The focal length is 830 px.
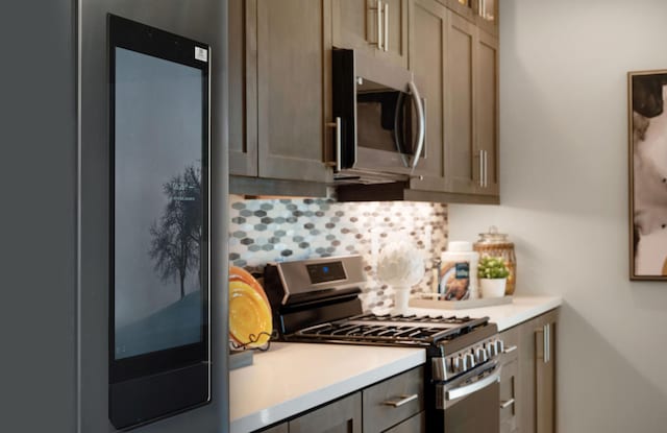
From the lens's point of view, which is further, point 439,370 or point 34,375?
point 439,370

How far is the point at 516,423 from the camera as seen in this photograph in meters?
3.42

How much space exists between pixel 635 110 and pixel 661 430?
145 centimetres

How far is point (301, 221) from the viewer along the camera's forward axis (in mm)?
2990

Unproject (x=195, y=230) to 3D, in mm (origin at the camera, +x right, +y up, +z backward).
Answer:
(-211, -21, -1268)

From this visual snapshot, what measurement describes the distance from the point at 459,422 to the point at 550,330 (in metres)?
1.38

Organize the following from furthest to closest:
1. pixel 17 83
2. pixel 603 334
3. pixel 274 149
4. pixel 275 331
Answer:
pixel 603 334 → pixel 275 331 → pixel 274 149 → pixel 17 83

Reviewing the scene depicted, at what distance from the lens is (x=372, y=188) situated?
10.2 feet

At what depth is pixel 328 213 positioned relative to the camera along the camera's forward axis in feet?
10.4

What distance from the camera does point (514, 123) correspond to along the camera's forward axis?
4055 mm

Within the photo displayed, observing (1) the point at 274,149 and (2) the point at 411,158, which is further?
(2) the point at 411,158

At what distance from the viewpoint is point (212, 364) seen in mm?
1314

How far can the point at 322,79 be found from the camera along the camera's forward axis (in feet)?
8.17

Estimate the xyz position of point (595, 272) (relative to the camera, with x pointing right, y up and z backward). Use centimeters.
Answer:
(121, -26, -384)

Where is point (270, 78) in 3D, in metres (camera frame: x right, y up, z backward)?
(-0.17, 0.37, -2.22)

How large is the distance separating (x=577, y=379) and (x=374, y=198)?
4.94ft

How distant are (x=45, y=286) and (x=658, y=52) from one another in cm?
342

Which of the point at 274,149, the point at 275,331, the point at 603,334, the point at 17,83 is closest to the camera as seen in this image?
the point at 17,83

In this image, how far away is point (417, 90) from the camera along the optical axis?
301 cm

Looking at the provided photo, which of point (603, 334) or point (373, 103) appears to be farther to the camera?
point (603, 334)

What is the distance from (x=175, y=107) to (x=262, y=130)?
0.95m

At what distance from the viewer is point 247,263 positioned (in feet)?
8.84

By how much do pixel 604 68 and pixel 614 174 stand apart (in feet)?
1.64
